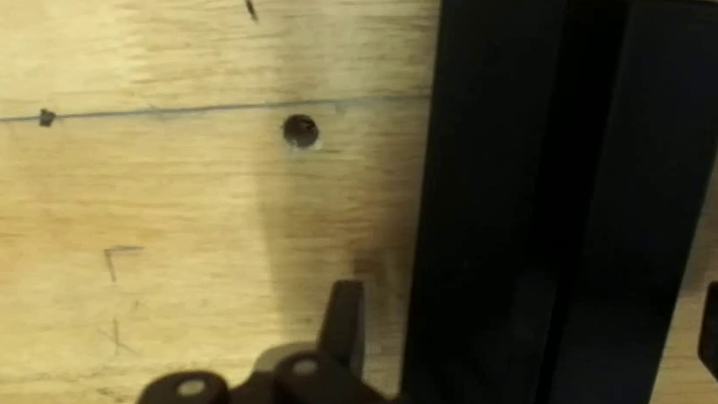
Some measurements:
* **depth of the spot at pixel <174, 189>:** 0.19 m
* **the spot at pixel <303, 396> observed depth:** 0.11 m
* **the spot at pixel <15, 103> depth:** 0.18 m
* **farther object (the spot at pixel <449, 220> | the spot at pixel <377, 34>):** The spot at pixel <377, 34>
* **the black plate at <501, 161> distance from viewpoint:** 0.14 m
